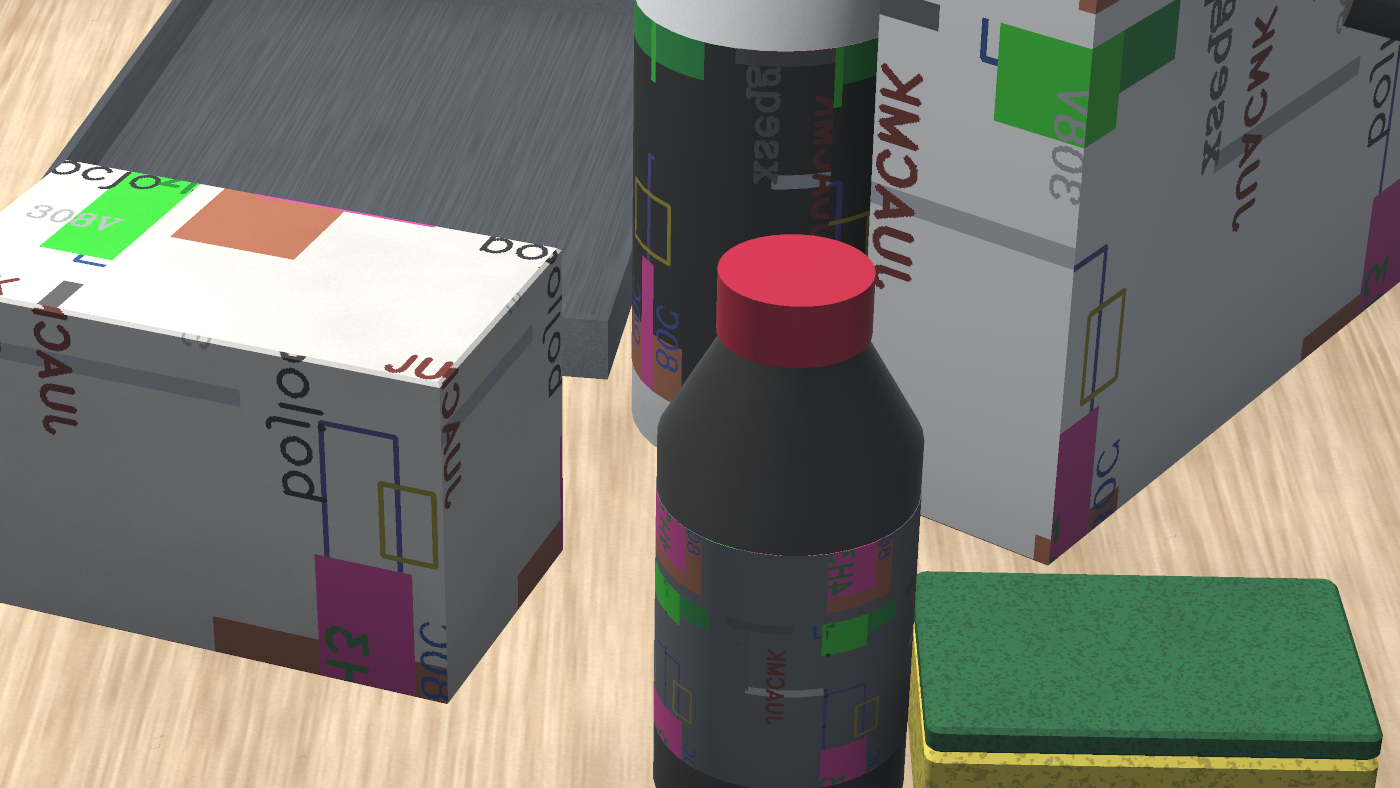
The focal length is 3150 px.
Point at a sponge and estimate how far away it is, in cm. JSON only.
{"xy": [1136, 683], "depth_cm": 62.6}
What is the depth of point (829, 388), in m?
0.592
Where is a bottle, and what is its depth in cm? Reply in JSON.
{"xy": [786, 535], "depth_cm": 59.4}
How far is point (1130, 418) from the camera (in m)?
0.735
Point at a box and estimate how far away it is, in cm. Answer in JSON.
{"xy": [276, 425], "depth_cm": 65.3}
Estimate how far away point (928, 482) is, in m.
0.737
